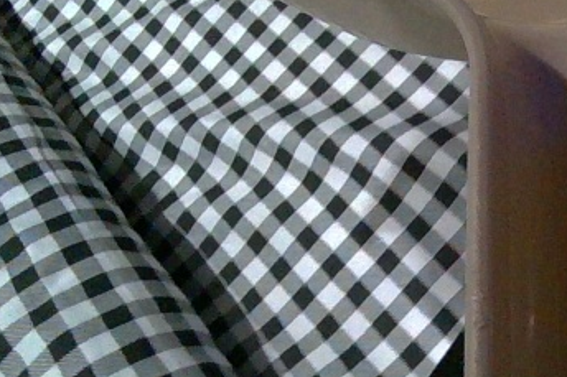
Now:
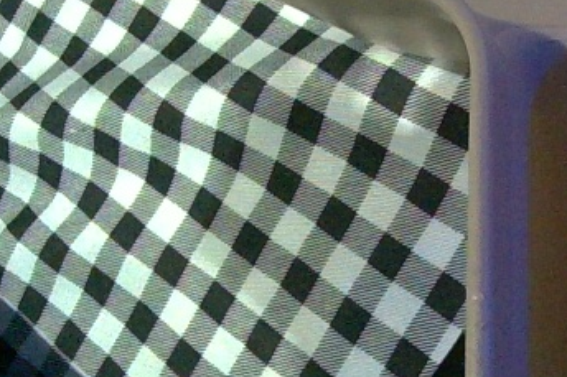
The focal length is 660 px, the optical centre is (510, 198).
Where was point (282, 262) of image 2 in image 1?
[380, 248]
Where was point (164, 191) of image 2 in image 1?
[312, 192]
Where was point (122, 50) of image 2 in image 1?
[303, 100]
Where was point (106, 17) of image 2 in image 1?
[295, 77]
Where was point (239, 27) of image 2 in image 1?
[381, 102]
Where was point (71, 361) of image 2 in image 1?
[228, 286]
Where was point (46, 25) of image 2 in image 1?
[254, 74]
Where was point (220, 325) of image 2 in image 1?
[332, 279]
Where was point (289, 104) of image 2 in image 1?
[406, 155]
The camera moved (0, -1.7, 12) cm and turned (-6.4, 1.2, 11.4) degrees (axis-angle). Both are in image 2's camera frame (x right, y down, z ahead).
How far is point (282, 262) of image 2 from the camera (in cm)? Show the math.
Same point in image 1: (380, 248)
Lens distortion: small
Without the rotation = (380, 248) rotated by (6.4, -1.2, -11.4) degrees = (371, 201)
Parallax in x = 371 - 282 = 89 px
Pixels from centre = 371 - 510 = -139 px
Depth = (focal length · move right - pixels from centre · move ahead) / parallax = (660 · 0 - (-139) · 12) / 89 = (0 - (-1668)) / 89 = 1668 / 89 = 18.7 cm
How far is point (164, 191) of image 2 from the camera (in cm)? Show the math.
Same point in image 1: (312, 192)
Lens distortion: small
Without the rotation = (312, 192) rotated by (6.4, -1.2, -11.4) degrees = (291, 159)
Parallax in x = 291 - 164 = 127 px
Pixels from centre = 291 - 510 = -219 px
Depth = (focal length · move right - pixels from centre · move ahead) / parallax = (660 · 0 - (-219) · 12) / 127 = (0 - (-2628)) / 127 = 2628 / 127 = 20.7 cm
